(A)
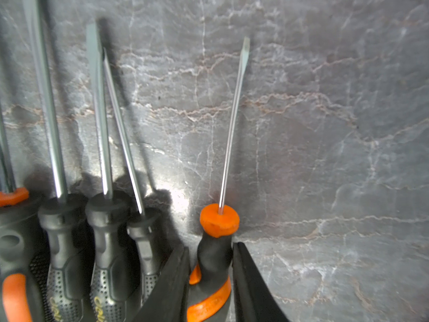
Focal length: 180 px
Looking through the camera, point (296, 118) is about 0.084 m away.
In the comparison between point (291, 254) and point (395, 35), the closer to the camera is point (395, 35).
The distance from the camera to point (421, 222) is 0.096 m.
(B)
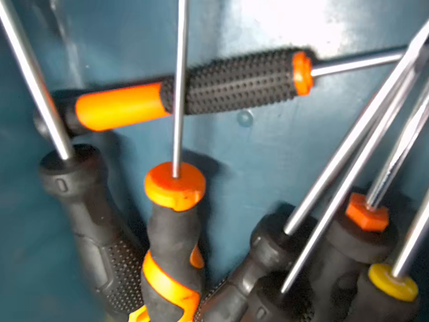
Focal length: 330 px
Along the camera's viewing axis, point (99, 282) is 0.137 m out.
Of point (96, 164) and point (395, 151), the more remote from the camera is point (96, 164).
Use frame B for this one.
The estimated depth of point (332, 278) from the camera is 0.105 m.
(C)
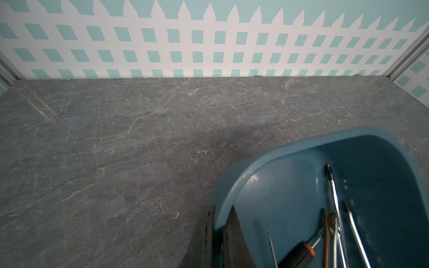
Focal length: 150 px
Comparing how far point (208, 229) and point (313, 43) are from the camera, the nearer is point (208, 229).
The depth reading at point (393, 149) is 0.117 m.
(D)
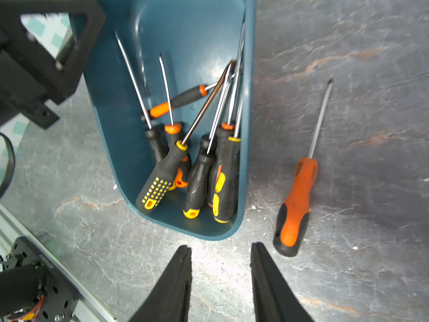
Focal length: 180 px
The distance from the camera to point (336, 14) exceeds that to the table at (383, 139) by 0.040 m.
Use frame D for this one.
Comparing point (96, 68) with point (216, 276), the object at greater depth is point (216, 276).
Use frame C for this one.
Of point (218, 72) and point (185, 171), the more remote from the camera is point (218, 72).
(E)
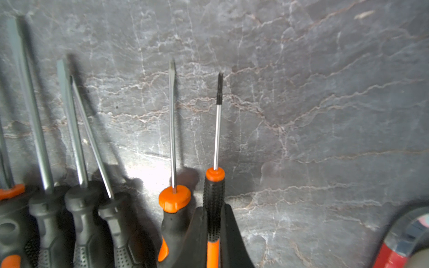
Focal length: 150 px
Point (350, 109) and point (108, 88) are 0.142 m apart.
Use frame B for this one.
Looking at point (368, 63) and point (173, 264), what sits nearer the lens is point (368, 63).
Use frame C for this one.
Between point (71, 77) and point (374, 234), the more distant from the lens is point (71, 77).
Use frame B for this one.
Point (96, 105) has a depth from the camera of 0.113 m.
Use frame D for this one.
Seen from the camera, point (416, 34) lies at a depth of 0.195 m.
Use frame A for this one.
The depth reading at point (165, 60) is 0.079 m.
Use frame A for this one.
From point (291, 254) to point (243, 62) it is 0.101 m.
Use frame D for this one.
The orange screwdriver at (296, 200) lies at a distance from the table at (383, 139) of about 0.116 m.
